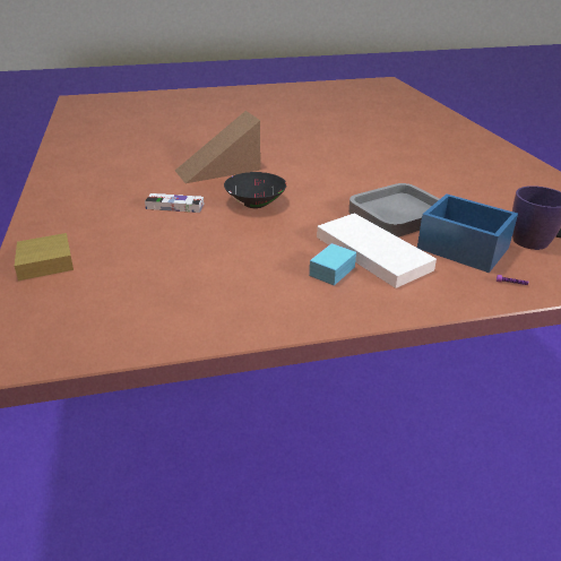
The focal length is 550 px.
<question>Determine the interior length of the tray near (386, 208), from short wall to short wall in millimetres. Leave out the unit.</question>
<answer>117</answer>
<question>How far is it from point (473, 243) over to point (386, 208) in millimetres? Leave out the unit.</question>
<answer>182</answer>
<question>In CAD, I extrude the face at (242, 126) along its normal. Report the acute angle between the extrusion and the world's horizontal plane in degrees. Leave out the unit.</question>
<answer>57</answer>
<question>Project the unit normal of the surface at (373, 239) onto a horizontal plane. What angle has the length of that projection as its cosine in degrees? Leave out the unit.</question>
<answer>90</answer>
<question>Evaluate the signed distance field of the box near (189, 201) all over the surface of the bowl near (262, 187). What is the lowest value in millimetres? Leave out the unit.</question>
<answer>39</answer>
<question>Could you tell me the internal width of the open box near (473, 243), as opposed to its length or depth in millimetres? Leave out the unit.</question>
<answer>72</answer>
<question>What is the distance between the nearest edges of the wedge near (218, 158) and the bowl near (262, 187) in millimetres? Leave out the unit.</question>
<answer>74</answer>
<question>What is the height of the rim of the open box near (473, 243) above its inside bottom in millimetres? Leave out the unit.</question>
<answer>50</answer>
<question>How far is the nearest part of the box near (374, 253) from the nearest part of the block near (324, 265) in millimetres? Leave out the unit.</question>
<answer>9</answer>
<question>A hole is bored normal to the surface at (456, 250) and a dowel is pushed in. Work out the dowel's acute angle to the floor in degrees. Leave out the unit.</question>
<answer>0</answer>
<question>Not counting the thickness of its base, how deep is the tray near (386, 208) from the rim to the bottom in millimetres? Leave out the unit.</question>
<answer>15</answer>
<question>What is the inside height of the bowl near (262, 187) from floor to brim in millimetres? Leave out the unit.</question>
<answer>32</answer>
